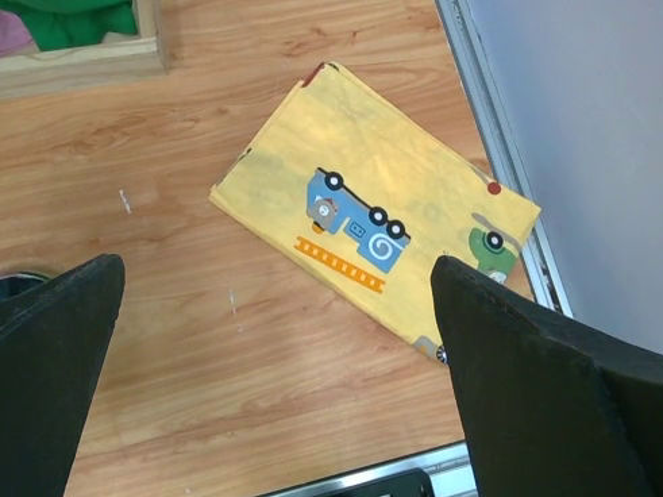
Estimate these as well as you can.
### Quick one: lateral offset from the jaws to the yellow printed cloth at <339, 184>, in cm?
right by 4.7 cm

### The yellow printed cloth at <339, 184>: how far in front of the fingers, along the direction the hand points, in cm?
around 27.0 cm

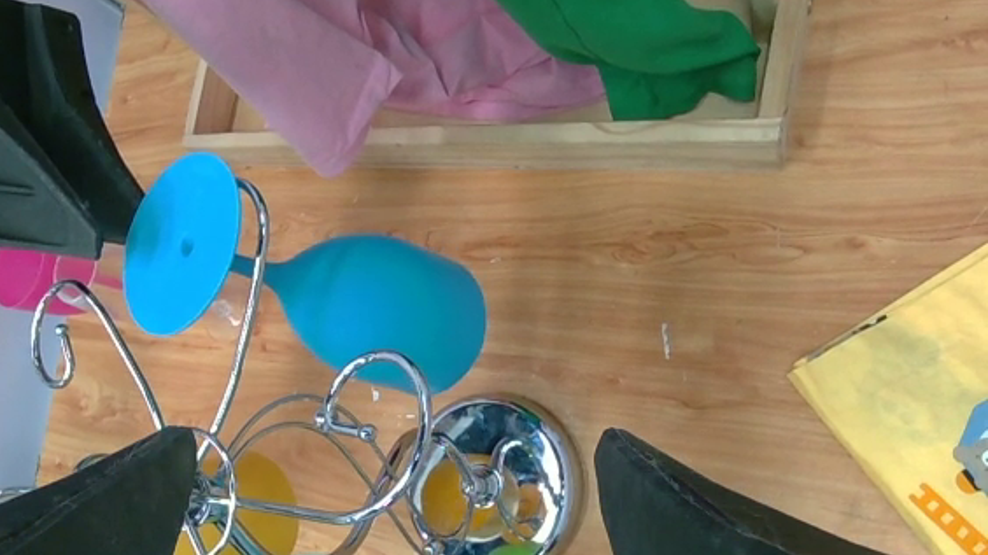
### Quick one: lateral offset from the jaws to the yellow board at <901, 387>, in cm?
right by 29.9 cm

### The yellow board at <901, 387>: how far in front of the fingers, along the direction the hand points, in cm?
around 17.2 cm

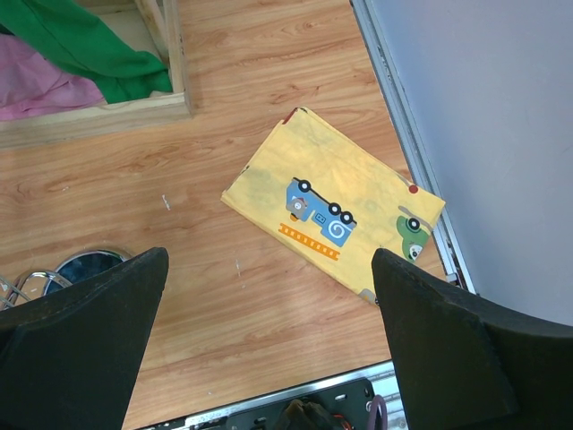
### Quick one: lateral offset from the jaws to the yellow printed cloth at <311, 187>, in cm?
right by 4.7 cm

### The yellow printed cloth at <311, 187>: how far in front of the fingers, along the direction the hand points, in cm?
around 28.2 cm

